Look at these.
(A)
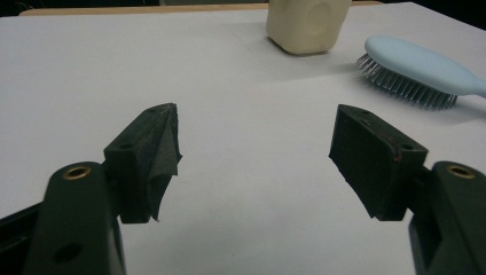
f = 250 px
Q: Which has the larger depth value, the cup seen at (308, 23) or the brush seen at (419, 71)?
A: the cup
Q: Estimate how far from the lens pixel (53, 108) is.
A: 20.4 centimeters
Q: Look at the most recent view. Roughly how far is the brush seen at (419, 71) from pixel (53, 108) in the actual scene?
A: 34.0 centimeters
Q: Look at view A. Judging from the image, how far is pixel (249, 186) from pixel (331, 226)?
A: 5.8 centimeters
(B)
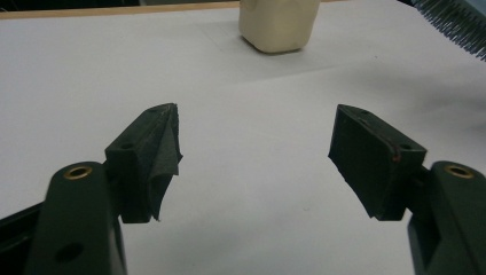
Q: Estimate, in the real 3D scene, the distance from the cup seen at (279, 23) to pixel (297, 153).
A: 17.2 centimeters
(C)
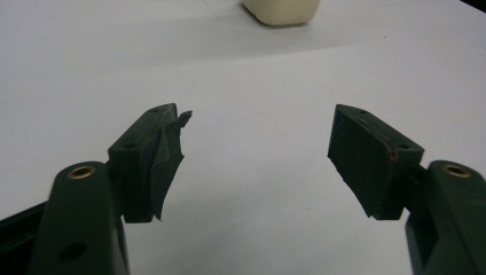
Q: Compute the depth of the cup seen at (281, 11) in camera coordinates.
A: 27.3 centimeters
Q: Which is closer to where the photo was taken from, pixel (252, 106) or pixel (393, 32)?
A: pixel (252, 106)
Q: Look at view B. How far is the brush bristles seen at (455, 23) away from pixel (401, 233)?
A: 17.6 centimeters
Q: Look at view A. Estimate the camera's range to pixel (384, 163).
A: 7.8 centimeters
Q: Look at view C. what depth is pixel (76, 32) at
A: 22.4 centimeters
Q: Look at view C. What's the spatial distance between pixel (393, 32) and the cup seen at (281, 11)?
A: 18.3 centimeters
